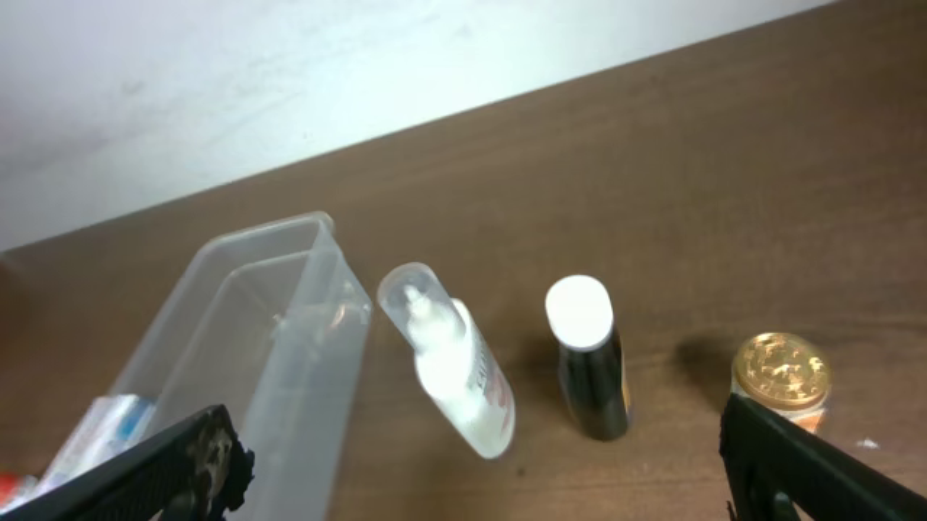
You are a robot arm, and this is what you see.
To be in line with the jar located at (779,369), the fingertips should slide 15.8 centimeters to the right.
For alignment with the dark bottle, the direction of travel is right.
Counting only the direction the gripper points, the dark bottle is ahead of the jaw tips by 11.8 centimeters.
The axial distance from the jaws to the jar located at (779,369) is 11.7 centimeters.
